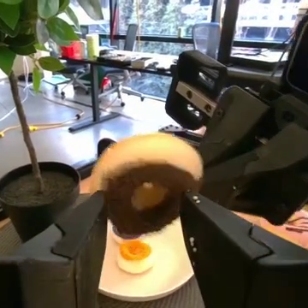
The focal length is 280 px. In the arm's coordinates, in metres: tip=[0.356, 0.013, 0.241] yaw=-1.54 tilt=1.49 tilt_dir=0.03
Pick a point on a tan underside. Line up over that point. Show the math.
Tan underside: at (147, 193)
Going straight down, the gripper lands at: (145, 205)
Offset right in the picture ≈ 0.001 m
Offset up in the picture ≈ 0.005 m
Picture right, in the arm's axes = (cos(yaw), sin(yaw)) = (cos(-1.54), sin(-1.54)) = (0.031, -1.000)
Picture up, in the arm's axes = (-sin(yaw), cos(yaw)) = (1.000, 0.031)
Move = offset right × picture right + offset up × picture up = 0.001 × (0.031, -1.000) + 0.005 × (1.000, 0.031) = (0.005, -0.001) m
New position = tip + move = (0.356, 0.013) + (0.005, -0.001) = (0.361, 0.012) m
Distance to move = √(0.005² + (-0.001)²) = 0.005 m
Lined up to begin with (within 0.02 m)? 0.005 < 0.02, so yes
